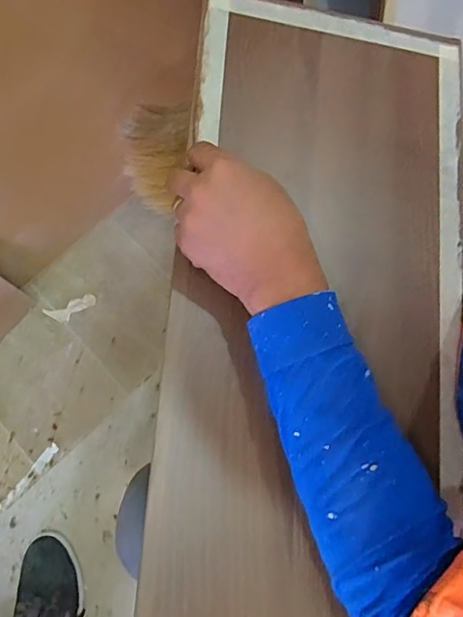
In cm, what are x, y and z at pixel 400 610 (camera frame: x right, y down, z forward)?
(10.2, 18.4, 28.1)

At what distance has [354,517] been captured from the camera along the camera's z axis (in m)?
0.30

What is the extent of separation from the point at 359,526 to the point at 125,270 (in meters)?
0.72

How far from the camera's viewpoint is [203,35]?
1.456 feet

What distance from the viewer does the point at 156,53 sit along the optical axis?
0.79 m

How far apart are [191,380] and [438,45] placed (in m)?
0.41

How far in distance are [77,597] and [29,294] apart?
1.722ft

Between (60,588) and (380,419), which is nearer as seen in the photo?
(380,419)

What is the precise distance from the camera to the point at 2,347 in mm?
886

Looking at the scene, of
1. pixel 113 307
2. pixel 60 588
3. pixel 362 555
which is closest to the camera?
pixel 362 555

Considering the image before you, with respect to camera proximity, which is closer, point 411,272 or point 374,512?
point 374,512

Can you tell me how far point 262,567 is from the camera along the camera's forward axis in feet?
1.17

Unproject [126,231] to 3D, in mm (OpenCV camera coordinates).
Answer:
(-209, -149, 947)

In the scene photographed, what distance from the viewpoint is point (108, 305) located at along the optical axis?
2.944 ft

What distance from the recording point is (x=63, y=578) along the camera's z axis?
75.7 cm

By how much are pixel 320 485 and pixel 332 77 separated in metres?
0.37

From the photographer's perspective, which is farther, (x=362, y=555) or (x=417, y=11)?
(x=417, y=11)

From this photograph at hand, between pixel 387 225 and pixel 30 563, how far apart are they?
0.74m

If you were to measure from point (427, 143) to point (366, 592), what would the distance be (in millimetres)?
392

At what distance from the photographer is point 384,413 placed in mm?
332

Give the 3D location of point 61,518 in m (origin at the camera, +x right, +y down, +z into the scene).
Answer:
(-0.292, 0.363, 0.804)

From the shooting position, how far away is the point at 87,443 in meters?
0.84

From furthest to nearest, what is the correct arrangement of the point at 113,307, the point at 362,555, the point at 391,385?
the point at 113,307 → the point at 391,385 → the point at 362,555
